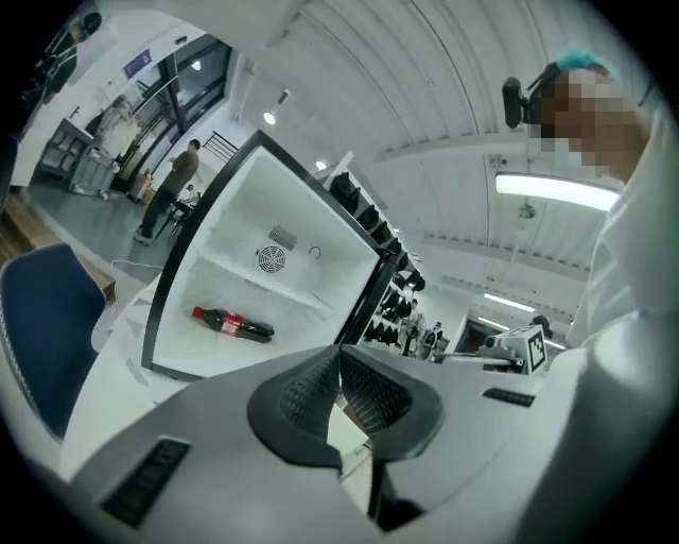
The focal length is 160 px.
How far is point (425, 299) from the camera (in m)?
4.260
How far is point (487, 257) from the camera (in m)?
2.083
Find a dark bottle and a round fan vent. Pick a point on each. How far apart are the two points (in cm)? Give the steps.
Dark bottle: at (231, 325), depth: about 36.9 cm
Round fan vent: at (270, 259), depth: about 44.2 cm
Difference across the image: about 19.8 cm
Depth difference = 44.2 - 36.9 = 7.3 cm
Straight-line distance = sqrt(difference across the image^2 + depth difference^2) = sqrt(19.8^2 + 7.3^2) = 21.1 cm
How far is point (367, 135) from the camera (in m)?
1.565
